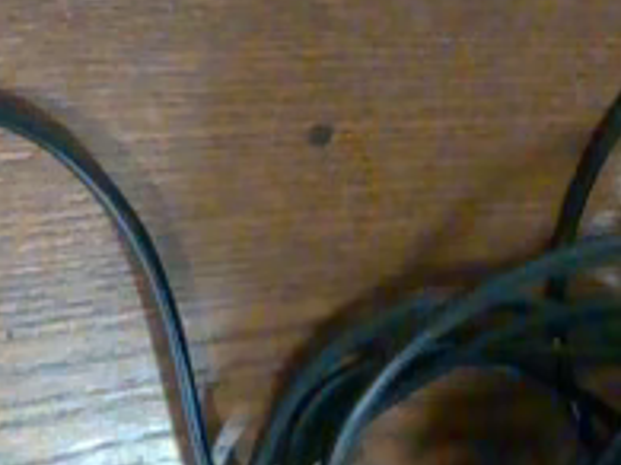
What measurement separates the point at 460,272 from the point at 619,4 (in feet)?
0.180

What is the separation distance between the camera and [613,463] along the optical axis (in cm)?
20.9

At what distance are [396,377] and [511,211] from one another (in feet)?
0.124

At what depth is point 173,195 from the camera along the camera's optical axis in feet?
0.541

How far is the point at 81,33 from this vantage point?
5.87 inches

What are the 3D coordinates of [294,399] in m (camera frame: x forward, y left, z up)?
(0.185, 0.003, -0.029)

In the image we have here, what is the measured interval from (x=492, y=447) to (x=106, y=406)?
0.083 meters

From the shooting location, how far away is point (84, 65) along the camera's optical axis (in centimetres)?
15.1

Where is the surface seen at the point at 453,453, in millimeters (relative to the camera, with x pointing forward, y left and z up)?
(213, -26, -43)

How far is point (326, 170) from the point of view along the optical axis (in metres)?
0.178

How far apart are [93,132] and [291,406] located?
61 mm

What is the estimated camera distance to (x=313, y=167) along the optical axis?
17.7 cm

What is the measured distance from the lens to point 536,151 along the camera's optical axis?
199 millimetres

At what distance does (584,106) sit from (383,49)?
0.045 meters

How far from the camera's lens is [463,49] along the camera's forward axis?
0.605ft

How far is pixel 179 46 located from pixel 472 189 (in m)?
0.064

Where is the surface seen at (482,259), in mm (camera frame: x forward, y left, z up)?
(201, -30, -5)

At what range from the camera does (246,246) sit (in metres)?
0.175
